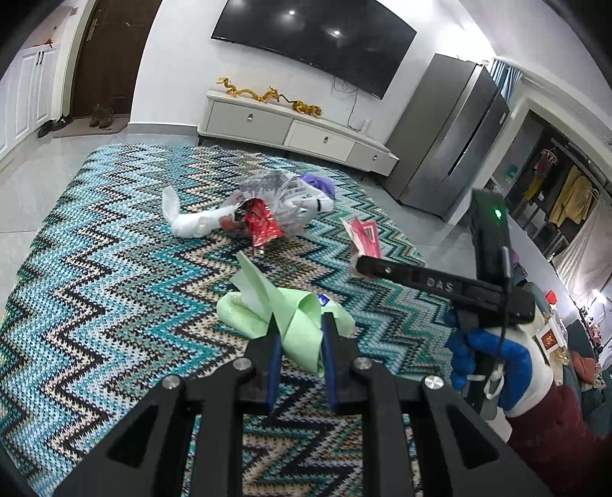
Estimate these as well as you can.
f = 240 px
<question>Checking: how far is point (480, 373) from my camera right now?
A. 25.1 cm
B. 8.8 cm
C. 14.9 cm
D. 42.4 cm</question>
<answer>C.</answer>
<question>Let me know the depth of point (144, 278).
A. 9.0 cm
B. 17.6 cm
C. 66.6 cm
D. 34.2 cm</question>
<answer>B.</answer>
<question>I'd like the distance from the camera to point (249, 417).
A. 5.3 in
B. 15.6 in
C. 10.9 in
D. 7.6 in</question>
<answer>A.</answer>
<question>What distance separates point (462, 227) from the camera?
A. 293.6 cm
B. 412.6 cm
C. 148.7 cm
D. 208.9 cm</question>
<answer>A.</answer>
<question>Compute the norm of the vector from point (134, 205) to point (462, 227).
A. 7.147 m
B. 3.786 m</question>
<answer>B.</answer>
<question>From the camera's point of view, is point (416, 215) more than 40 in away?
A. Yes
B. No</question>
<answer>A.</answer>
